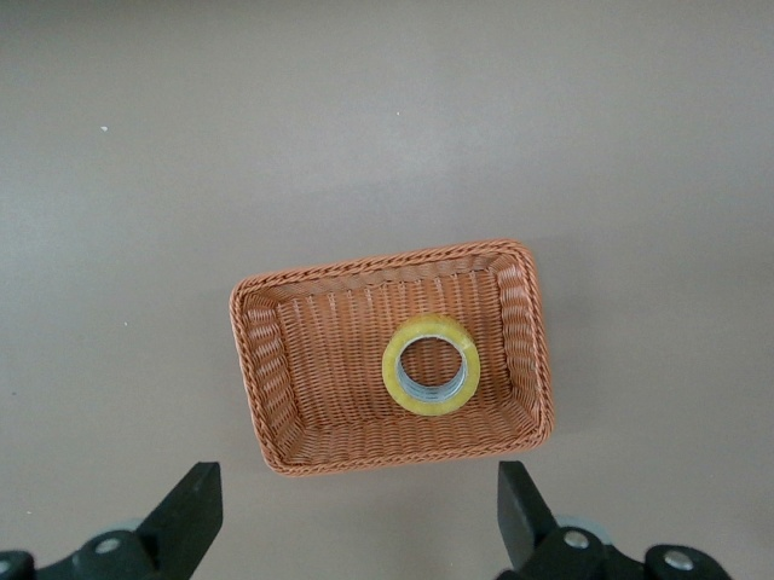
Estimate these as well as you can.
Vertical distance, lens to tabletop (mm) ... 571
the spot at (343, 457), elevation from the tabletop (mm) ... 48
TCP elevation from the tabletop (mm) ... 418
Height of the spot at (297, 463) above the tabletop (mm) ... 51
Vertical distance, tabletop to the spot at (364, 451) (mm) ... 45
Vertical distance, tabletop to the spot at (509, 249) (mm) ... 52
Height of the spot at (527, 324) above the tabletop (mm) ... 44
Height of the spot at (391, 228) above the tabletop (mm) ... 0
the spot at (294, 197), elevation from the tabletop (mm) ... 0
